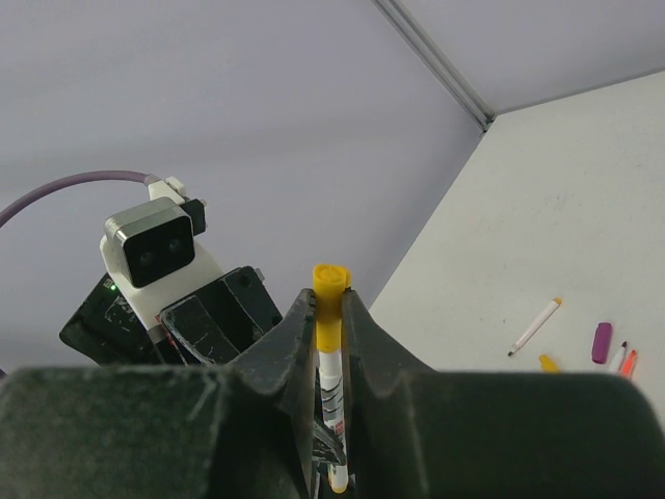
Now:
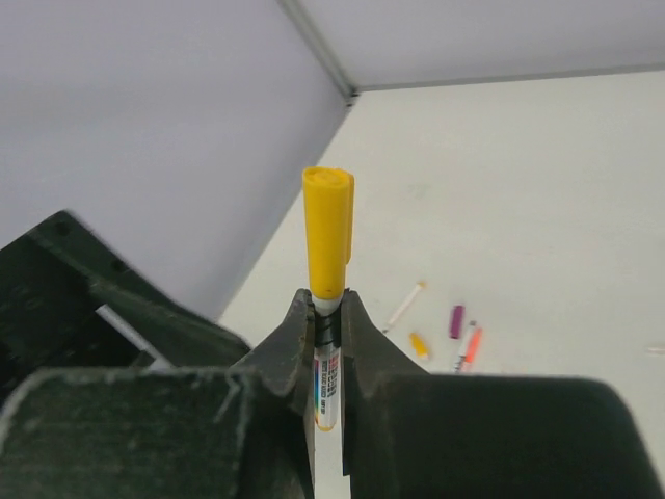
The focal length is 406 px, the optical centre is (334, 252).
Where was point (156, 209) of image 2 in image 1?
[293, 234]
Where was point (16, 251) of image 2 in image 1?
moved
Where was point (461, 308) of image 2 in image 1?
[608, 326]
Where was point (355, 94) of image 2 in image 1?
[492, 119]
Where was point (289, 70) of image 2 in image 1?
[420, 104]
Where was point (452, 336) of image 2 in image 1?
[596, 359]
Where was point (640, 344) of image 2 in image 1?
out of view
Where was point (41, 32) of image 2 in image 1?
[213, 94]
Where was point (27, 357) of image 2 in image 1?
moved
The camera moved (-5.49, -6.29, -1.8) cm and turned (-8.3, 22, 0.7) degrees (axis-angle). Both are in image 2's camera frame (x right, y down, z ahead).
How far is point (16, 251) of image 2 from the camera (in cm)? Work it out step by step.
In image 1: it moved, so can't triangulate
Depth by eye ≈ 18.9 cm
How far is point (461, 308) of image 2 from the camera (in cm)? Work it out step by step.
In image 1: (608, 326)
Lens distortion: small
Corrected for the turn = (608, 326) rotated by (8.3, -22, -0.7) degrees = (419, 257)
Parallax in y = 257 − 308 = -51 px
Pixels from centre = 257 − 252 = 5 px
Depth = (focal length × move down − pixels from centre × move ahead) ÷ parallax = (406 × (-6.29) − 5 × (-1.8)) ÷ (-51) = (-2553.74 − (-9)) ÷ (-51) = -2544.74 ÷ (-51) = 49.9 cm
